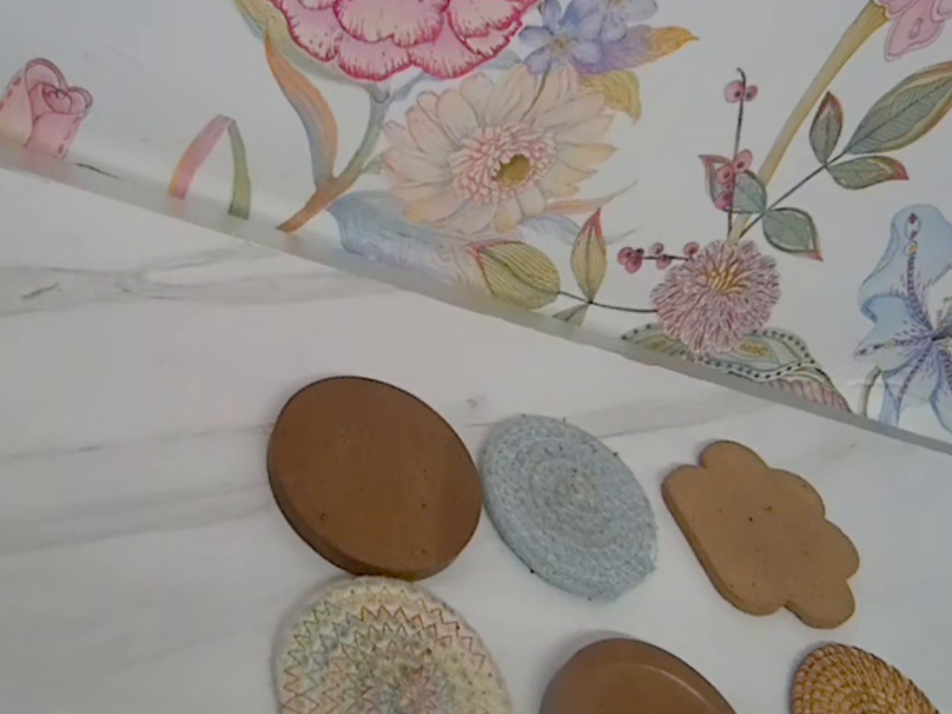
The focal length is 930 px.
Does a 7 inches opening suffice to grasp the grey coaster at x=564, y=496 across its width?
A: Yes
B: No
A

